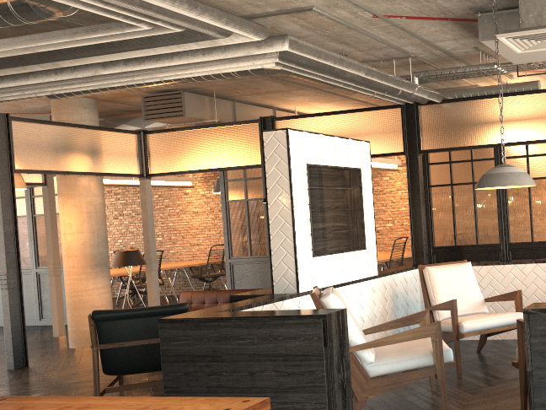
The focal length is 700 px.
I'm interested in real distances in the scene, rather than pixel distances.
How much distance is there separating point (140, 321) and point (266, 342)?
6.78 ft

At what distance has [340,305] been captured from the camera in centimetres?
488

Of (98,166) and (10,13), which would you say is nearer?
(10,13)

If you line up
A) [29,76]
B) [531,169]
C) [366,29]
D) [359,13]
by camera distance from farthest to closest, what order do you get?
1. [531,169]
2. [29,76]
3. [366,29]
4. [359,13]

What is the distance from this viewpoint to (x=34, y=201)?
43.8ft

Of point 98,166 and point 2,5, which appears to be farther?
point 98,166

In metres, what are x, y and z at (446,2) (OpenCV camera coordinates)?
(1.35, -1.67, 5.71)

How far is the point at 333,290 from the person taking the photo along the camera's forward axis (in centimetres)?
518

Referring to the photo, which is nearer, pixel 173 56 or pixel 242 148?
pixel 173 56

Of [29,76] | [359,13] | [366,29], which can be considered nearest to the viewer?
[359,13]

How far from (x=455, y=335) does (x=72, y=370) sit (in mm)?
4314

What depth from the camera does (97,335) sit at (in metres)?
6.36

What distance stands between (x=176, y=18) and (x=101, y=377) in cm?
411

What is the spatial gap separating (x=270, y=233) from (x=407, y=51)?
275 centimetres

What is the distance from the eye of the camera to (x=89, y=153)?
10026 millimetres

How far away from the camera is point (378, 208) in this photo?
46.0ft

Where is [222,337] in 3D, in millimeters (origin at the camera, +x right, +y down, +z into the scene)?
(-284, 813, 4679)

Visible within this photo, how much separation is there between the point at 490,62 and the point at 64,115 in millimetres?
5310

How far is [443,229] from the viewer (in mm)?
9360

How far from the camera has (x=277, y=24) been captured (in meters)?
6.55

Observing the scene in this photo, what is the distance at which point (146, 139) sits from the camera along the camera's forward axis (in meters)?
10.7

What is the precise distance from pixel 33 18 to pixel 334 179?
236 cm

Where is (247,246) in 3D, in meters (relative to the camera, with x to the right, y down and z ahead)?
(-0.33, 0.61, 11.13)
